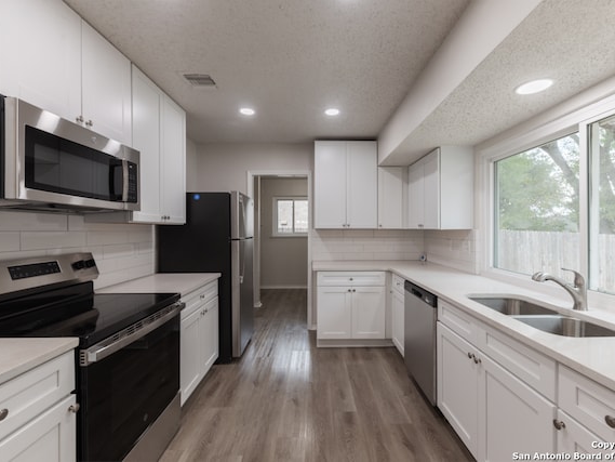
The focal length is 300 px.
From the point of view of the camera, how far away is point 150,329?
1574mm

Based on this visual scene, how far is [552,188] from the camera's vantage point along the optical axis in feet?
6.26

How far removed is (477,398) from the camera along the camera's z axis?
1.49 meters

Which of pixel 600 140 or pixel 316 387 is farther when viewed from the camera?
pixel 316 387

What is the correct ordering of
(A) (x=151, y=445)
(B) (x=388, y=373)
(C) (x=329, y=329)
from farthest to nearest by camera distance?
(C) (x=329, y=329)
(B) (x=388, y=373)
(A) (x=151, y=445)

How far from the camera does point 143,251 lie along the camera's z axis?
8.83 feet

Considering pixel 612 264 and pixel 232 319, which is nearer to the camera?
pixel 612 264

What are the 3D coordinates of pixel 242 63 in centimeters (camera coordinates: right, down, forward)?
(-42, -111, 199)

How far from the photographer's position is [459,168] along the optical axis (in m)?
2.66

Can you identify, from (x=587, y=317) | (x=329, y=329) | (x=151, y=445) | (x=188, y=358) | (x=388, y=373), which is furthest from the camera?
(x=329, y=329)

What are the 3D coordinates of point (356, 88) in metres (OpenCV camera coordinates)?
(0.38, -1.11, 2.28)

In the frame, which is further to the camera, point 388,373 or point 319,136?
point 319,136

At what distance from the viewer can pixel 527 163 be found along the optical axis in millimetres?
2122

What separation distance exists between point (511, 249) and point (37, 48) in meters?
3.12

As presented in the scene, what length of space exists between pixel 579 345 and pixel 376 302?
86.1 inches

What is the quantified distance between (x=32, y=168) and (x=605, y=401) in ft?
7.04

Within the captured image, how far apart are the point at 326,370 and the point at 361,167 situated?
224 cm

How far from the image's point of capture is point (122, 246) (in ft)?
7.92

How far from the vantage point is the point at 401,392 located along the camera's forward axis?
2.33m

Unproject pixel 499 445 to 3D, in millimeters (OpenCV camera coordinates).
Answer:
(874, 969, 1301)

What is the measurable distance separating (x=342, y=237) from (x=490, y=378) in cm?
256

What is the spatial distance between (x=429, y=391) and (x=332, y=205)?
214 centimetres

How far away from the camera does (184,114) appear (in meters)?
2.80
